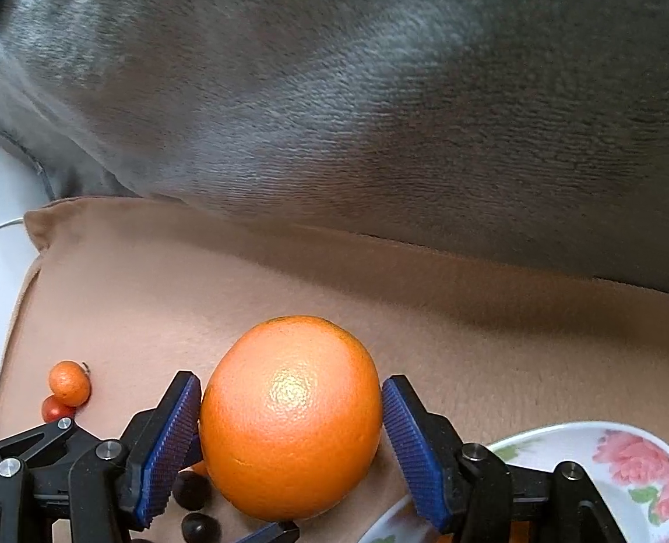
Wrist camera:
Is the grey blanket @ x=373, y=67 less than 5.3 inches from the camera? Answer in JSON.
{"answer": true}
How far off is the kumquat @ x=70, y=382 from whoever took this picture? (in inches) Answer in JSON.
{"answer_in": 8.1}
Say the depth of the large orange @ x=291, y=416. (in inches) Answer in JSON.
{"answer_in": 4.0}
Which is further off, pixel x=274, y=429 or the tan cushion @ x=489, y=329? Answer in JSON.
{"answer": "tan cushion @ x=489, y=329"}
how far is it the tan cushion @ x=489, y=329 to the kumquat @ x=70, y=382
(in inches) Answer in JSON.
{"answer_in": 11.0}
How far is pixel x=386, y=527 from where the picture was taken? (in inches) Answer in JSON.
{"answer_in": 4.5}
